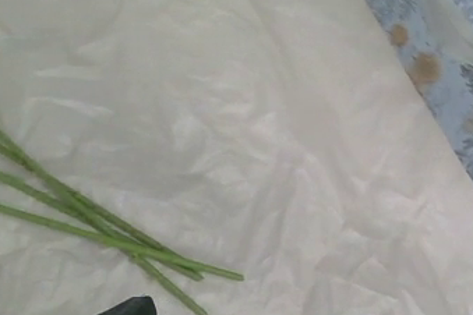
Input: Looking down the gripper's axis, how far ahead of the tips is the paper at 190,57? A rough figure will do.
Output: 28 cm
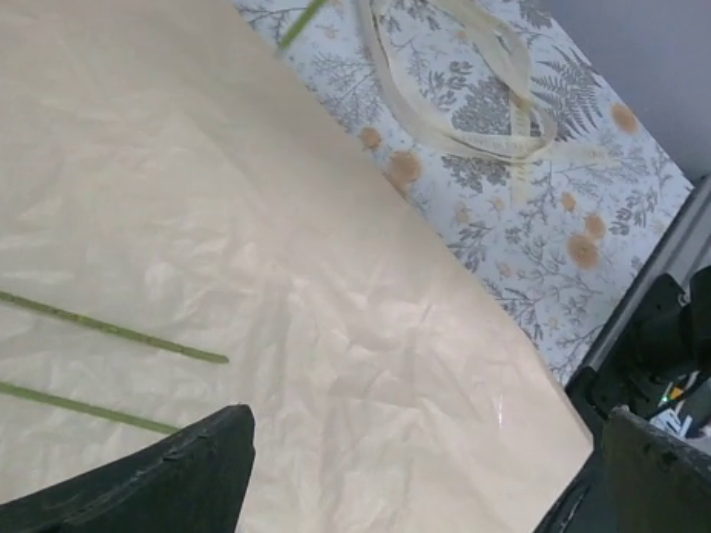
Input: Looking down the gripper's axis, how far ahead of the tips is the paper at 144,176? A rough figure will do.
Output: 27 cm
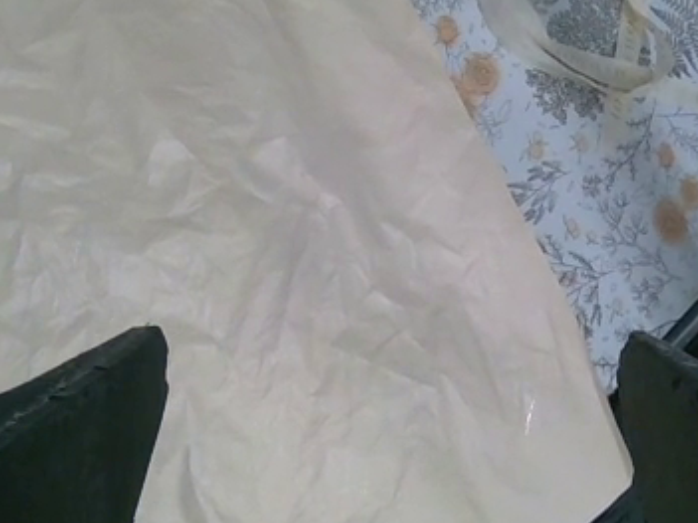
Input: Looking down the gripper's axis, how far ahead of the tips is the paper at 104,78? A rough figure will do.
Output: 25 cm
